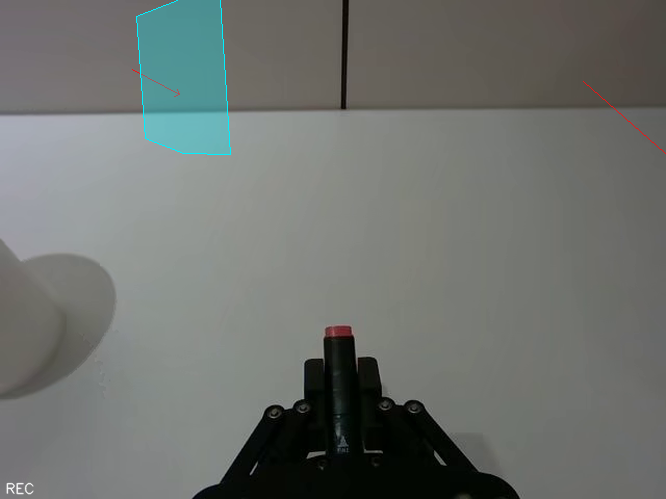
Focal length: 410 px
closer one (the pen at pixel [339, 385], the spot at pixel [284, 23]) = the pen at pixel [339, 385]
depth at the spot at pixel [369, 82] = 391 mm
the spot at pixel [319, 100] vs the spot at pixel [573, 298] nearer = the spot at pixel [573, 298]
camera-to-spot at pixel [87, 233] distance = 310 mm
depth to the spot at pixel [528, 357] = 268 mm
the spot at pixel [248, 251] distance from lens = 306 mm
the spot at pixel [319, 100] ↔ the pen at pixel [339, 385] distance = 322 mm
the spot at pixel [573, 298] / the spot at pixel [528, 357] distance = 60 mm
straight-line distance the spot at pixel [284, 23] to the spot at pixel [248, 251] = 200 mm
